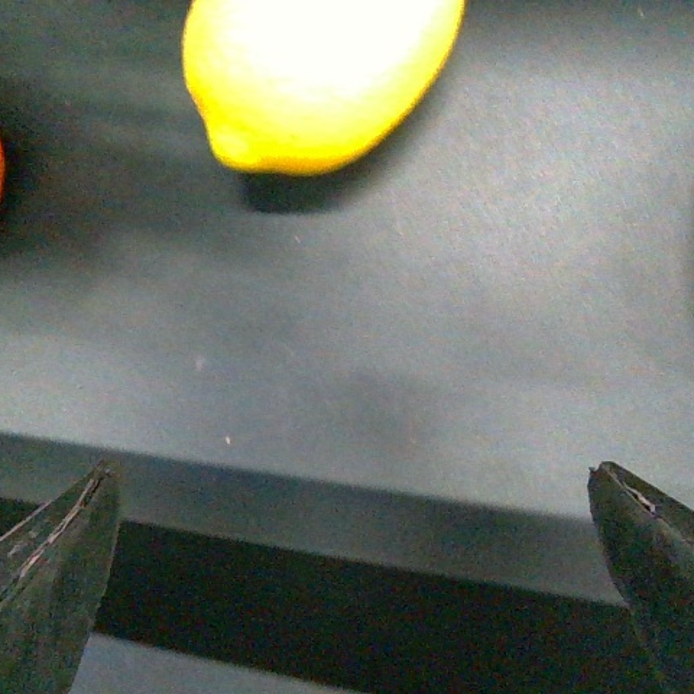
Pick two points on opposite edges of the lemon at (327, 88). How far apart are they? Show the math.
Actual span: about 6.6 cm
Endpoints: (187, 88), (428, 88)
Apparent span = 428 - 187 = 241 px
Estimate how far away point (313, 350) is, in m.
0.206
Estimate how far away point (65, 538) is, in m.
0.079
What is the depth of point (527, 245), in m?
0.190
